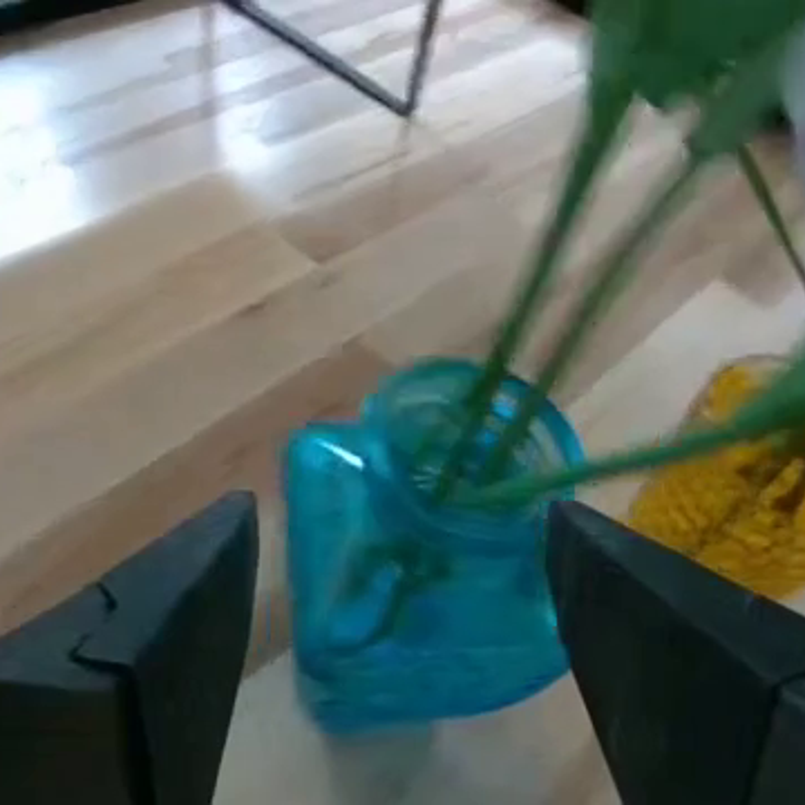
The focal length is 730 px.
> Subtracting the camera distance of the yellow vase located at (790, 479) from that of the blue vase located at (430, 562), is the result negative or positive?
negative
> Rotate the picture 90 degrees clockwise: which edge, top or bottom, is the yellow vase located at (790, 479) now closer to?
bottom
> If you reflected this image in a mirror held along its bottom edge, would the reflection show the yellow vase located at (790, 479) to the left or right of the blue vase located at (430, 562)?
right
